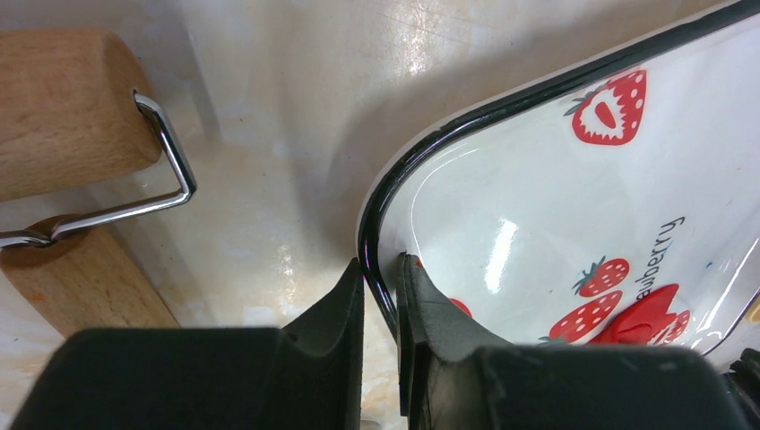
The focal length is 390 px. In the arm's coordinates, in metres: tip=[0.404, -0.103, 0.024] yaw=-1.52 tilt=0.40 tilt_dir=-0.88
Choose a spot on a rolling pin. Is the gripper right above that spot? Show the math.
Rolling pin: at (77, 136)
Where the gripper would land: (386, 265)
Error right in the image: about -0.066 m
Error up in the image: about 0.075 m
Image right, in the arm's axes = (cos(yaw), sin(yaw)) = (cos(-1.52), sin(-1.52)) = (0.051, -0.999)
Image up, in the arm's axes = (-sin(yaw), cos(yaw)) = (0.999, 0.051)
Move = error right * image right + error up * image up = -0.066 * (0.051, -0.999) + 0.075 * (0.999, 0.051) = (0.072, 0.070) m
New position = tip + move = (0.404, -0.103) + (0.072, 0.070) = (0.476, -0.033) m
Distance to move = sqrt(0.072^2 + 0.070^2) = 0.100 m
Lined up (within 0.02 m)? 0.100 >= 0.02, so no
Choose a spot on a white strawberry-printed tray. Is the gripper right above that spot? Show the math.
White strawberry-printed tray: at (571, 203)
Where the gripper would land: (386, 265)
Error right in the image: about 0.086 m
Error up in the image: about 0.009 m
Image right, in the arm's axes = (cos(yaw), sin(yaw)) = (cos(-1.52), sin(-1.52)) = (0.051, -0.999)
Image up, in the arm's axes = (-sin(yaw), cos(yaw)) = (0.999, 0.051)
Move = error right * image right + error up * image up = 0.086 * (0.051, -0.999) + 0.009 * (0.999, 0.051) = (0.013, -0.085) m
New position = tip + move = (0.404, -0.103) + (0.013, -0.085) = (0.417, -0.188) m
Distance to move = sqrt(0.013^2 + (-0.085)^2) = 0.086 m
Lined up (within 0.02 m)? 0.086 >= 0.02, so no
